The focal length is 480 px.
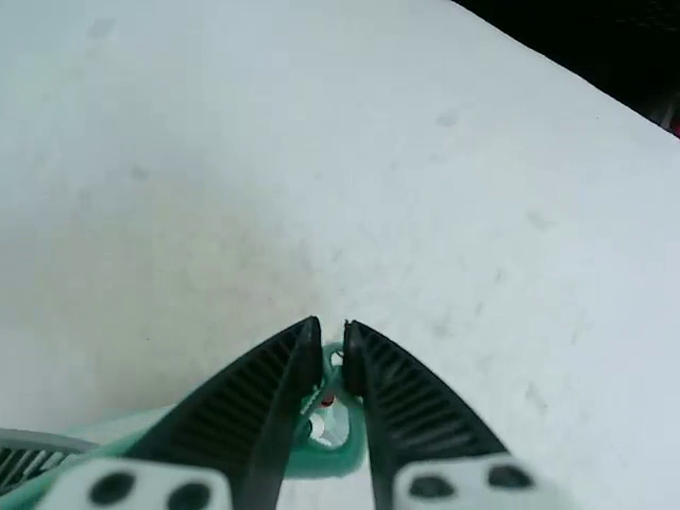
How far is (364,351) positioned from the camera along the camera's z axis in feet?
0.412

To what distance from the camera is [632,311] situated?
36.3 centimetres

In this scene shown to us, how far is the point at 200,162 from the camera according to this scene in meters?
0.346

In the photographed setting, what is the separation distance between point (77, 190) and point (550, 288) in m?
0.345

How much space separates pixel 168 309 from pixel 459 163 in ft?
0.779

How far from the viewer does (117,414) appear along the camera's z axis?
30.1 centimetres

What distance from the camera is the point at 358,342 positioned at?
131 millimetres

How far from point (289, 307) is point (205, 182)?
0.108 metres

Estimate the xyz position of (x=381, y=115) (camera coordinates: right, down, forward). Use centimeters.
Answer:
(2.3, -10.9, 37.1)

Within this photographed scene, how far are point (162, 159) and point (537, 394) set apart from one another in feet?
1.030

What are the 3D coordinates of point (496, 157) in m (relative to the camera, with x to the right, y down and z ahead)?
(0.113, -0.076, 0.375)

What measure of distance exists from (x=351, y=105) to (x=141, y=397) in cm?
25.3

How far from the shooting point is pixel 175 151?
345 mm

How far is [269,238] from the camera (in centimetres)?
34.1

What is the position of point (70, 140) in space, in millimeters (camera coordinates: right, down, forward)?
(-196, -80, 336)

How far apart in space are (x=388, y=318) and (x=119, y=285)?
183 millimetres

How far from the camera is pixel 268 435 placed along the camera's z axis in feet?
0.309

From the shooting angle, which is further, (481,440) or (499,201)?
(499,201)

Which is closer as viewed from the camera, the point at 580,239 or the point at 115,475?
the point at 115,475

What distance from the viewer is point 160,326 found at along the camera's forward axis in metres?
0.318

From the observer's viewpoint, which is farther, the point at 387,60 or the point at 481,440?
the point at 387,60
